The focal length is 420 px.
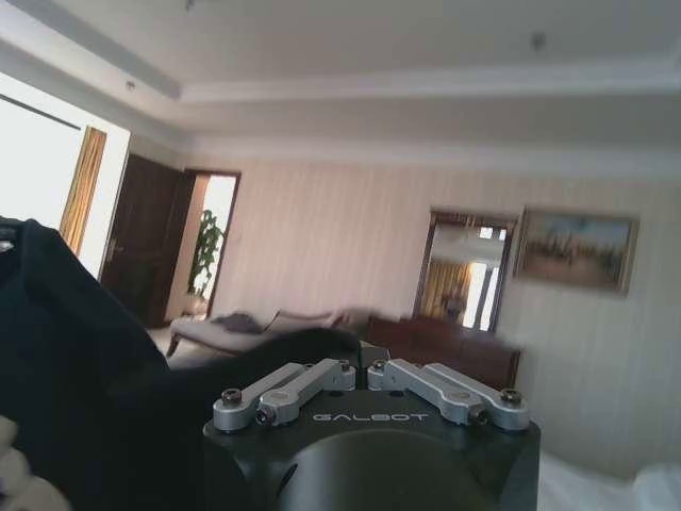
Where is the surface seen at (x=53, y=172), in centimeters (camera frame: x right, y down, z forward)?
(-320.5, -97.3, 470.0)

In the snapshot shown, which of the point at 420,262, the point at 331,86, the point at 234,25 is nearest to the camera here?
the point at 234,25

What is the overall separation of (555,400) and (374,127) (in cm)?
263.0

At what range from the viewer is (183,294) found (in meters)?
5.271

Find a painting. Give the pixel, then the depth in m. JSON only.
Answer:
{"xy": [575, 248], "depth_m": 3.177}

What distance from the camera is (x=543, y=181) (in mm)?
3352

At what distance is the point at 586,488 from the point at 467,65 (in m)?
2.379

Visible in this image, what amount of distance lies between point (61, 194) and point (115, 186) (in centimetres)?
83.5

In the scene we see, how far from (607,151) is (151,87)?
3.843 meters

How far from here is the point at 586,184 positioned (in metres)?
3.208

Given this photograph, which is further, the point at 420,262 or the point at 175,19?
the point at 420,262

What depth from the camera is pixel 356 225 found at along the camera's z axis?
4.045m

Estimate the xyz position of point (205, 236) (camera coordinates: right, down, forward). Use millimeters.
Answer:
(-1608, -269, 5166)

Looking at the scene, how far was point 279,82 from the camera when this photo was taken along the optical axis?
3.399m

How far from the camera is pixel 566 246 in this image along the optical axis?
3.204 metres

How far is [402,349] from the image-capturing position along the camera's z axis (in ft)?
10.533

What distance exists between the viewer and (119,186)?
14.700 ft

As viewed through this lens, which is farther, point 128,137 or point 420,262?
point 128,137
